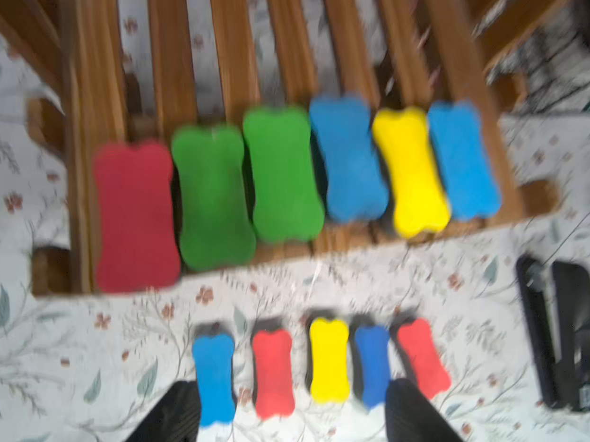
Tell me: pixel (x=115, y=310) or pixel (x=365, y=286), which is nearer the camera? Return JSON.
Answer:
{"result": "pixel (x=115, y=310)"}
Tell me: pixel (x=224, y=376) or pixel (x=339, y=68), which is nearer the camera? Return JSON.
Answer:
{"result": "pixel (x=339, y=68)"}
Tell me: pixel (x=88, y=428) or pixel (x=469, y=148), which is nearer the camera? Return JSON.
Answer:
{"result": "pixel (x=469, y=148)"}
